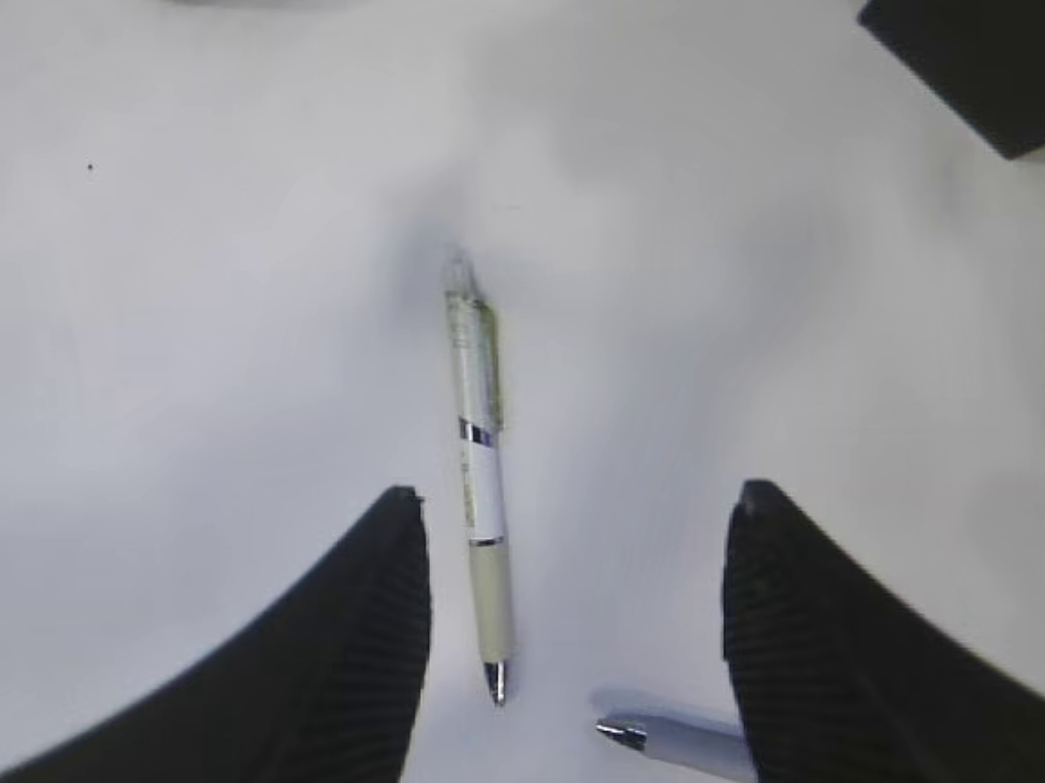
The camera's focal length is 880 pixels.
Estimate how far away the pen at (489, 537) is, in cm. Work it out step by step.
Actual size ≈ 15.1 cm
Edge pixels: (465, 256), (504, 702)
Size in pixels = √((504 - 465)² + (702 - 256)²) = 448 px
Distance = focal length · actual size / size in pixels = 880 · 15.1 / 448 = 29.7 cm
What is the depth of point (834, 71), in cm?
30.6
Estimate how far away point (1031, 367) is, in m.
0.299
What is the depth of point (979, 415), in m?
0.299
